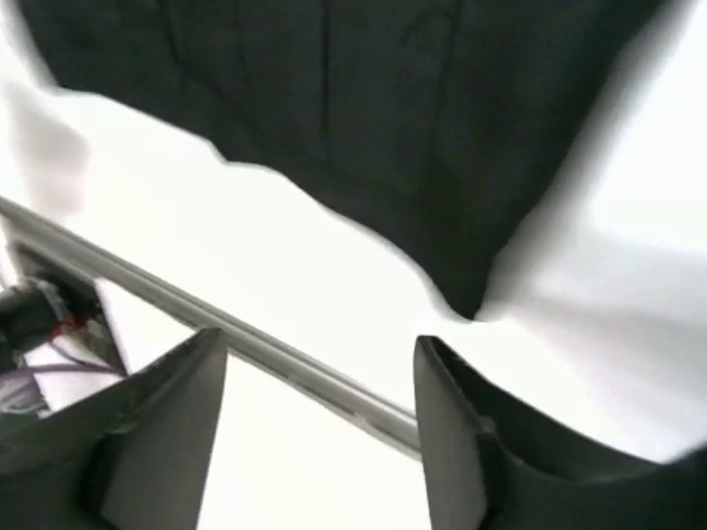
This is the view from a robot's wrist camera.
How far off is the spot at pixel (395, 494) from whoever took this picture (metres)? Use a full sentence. The spot at pixel (395, 494) has a depth from the camera of 0.332 metres.
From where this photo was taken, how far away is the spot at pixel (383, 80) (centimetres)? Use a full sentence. The z-distance from the camera to the spot at pixel (383, 80) is 20.9 centimetres.
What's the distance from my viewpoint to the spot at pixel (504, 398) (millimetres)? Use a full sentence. The spot at pixel (504, 398) sits 100 millimetres from the camera.
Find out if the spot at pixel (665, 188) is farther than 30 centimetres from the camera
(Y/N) N.
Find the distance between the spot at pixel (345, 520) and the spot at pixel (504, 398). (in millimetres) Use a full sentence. The direct distance between the spot at pixel (345, 520) and the spot at pixel (504, 398) works out to 328 millimetres.
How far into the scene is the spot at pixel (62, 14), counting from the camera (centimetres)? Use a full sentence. The spot at pixel (62, 14) lies at roughly 33.7 centimetres from the camera.
